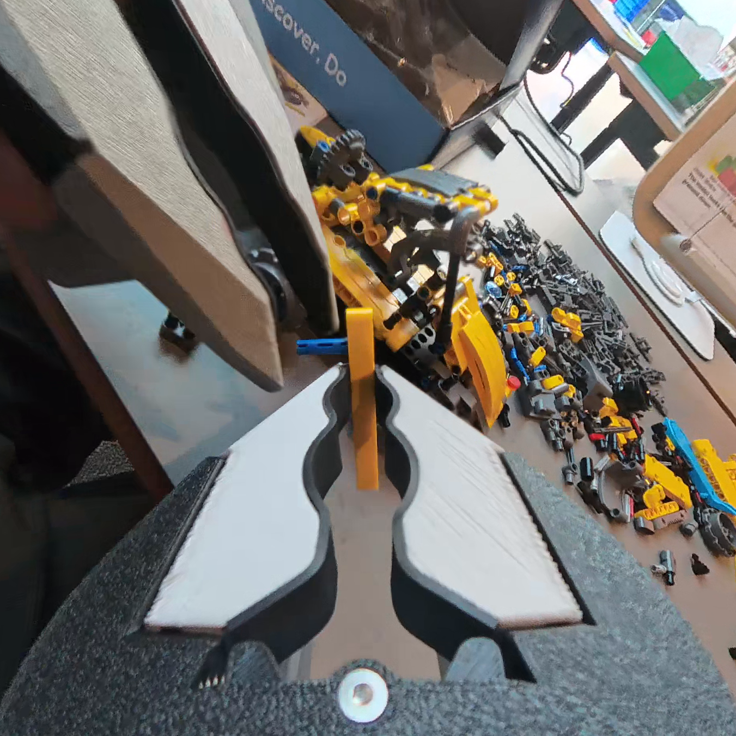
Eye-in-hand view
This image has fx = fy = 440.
Q: Along the viewing direction, how far away is the vehicle at 408,259? Answer in a sentence.
A: The camera is separated from the vehicle at 408,259 by 208 millimetres.
Q: Along the viewing direction, how far away is the dark blue box at 323,61? Answer in a sentence.
A: The camera is separated from the dark blue box at 323,61 by 351 millimetres.
Q: Along the viewing direction, how far away is the thin yellow beam at 363,401? Answer in a sentence.
A: The camera is separated from the thin yellow beam at 363,401 by 146 millimetres.
Q: Along the viewing direction, how far away is pixel 2,485? Answer in a sentence.
A: The camera is separated from pixel 2,485 by 201 millimetres.
Q: Along the viewing direction, how far away is pixel 385,202? Answer in a sentence.
A: The camera is separated from pixel 385,202 by 194 millimetres.
Q: Along the viewing direction, how far away is pixel 100,94? Answer in a sentence.
A: The camera is separated from pixel 100,94 by 86 millimetres.
